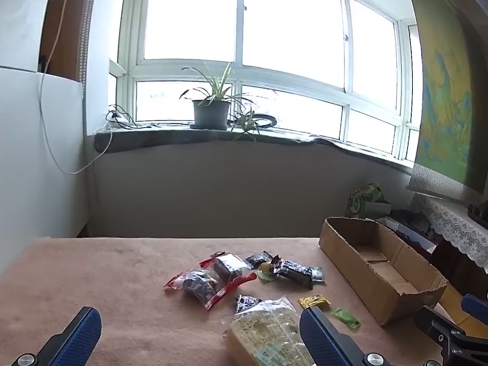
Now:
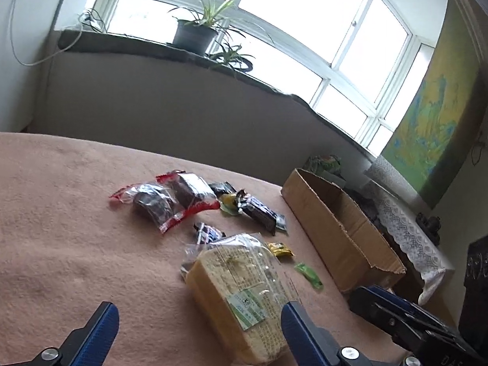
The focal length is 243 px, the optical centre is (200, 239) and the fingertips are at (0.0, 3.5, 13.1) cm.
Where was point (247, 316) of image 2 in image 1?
[270, 365]
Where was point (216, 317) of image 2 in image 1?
out of view
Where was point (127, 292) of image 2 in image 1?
[180, 357]
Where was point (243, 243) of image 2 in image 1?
[264, 308]
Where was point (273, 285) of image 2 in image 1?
[293, 337]
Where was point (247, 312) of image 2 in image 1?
[271, 361]
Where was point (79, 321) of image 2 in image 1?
out of view
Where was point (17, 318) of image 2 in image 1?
out of view
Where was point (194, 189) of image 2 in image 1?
[230, 267]
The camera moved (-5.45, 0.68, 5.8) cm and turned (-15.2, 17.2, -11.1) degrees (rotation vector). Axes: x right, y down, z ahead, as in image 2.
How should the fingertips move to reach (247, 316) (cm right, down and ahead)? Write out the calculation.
Same point in image 1: (270, 365)
Lens distortion: noticeable, but triangulation still works here
With the camera's turn undone = (270, 365) rotated by (15.2, -17.2, 11.1) degrees = (176, 292)
Shift in x = 176 − 247 = -71 px
Pixels from centre = 176 − 200 = -24 px
Depth = (focal length × move right − pixels from centre × move ahead) / shift = (243 × (-5.45) − (-24) × 5.8) / (-71) = (-1324.35 − (-139.2)) / (-71) = -1185.15 / (-71) = 16.7 cm
Right of the camera ≈ 3.3 cm
Down from the camera ≈ 5.6 cm
From the fingertips = (right, down, depth) − fingertips = (3.3, 5.6, 16.7) − (0.0, 3.5, 13.1) = (3.3, 2.1, 3.6) cm
Between the fingers? no
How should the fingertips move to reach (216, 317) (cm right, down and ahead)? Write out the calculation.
Same point in image 1: out of view, so can't triangulate
Depth by eye ≈ 18.3 cm
Right of the camera ≈ 1.2 cm
Down from the camera ≈ 6.1 cm
From the fingertips = (right, down, depth) − fingertips = (1.2, 6.1, 18.3) − (0.0, 3.5, 13.1) = (1.2, 2.6, 5.2) cm
Between the fingers? no
